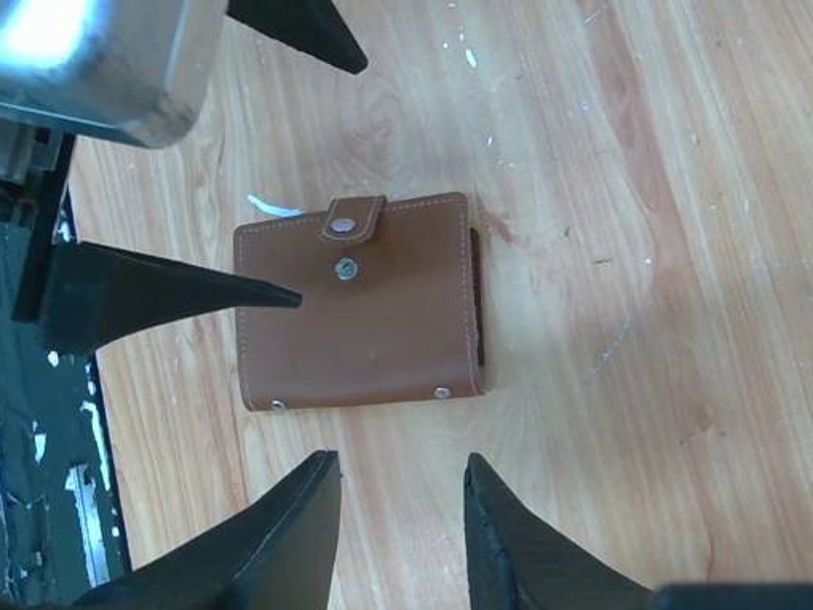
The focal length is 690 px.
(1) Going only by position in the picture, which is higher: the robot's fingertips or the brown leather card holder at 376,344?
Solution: The brown leather card holder at 376,344 is higher in the picture.
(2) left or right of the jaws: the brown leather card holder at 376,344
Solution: For the brown leather card holder at 376,344, it's left.
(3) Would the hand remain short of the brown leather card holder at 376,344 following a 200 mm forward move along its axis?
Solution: no
